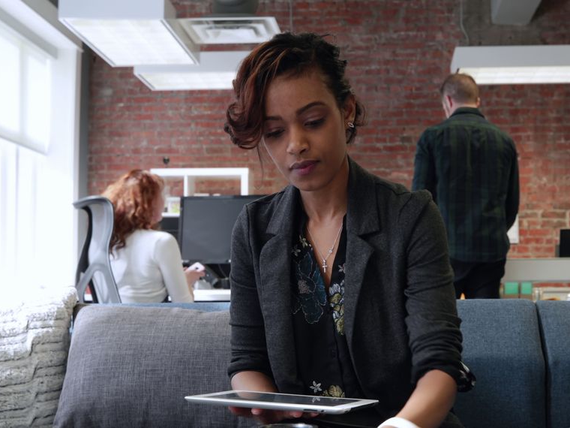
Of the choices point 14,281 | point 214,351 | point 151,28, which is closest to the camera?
point 214,351

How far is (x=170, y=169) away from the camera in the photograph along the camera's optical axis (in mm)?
7251

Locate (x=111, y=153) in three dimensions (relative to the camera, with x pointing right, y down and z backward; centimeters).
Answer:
(-167, -58, -759)

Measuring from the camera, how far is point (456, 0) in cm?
722

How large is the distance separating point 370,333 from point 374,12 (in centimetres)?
635

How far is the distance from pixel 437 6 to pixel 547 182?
6.37 ft

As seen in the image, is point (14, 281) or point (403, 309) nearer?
point (403, 309)

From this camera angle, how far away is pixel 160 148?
24.7ft

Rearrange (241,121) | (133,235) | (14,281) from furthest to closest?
(14,281)
(133,235)
(241,121)

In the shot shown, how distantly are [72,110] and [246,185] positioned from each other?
1.77m

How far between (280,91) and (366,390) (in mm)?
545

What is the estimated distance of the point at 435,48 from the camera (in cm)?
721

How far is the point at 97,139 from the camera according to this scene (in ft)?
25.0

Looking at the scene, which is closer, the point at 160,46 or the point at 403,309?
the point at 403,309

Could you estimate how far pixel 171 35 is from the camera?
4714 mm

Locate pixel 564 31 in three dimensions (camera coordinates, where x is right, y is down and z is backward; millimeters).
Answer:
(2560, -1669, -7002)

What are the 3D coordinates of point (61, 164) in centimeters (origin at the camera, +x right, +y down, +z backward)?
(-208, -46, -736)

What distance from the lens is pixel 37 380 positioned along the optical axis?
2163mm

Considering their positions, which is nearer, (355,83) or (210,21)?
(210,21)

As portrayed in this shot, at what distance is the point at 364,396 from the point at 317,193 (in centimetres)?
39

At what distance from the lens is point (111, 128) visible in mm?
7611

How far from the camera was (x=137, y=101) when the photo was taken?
7589 millimetres

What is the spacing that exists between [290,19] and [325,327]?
20.6 feet
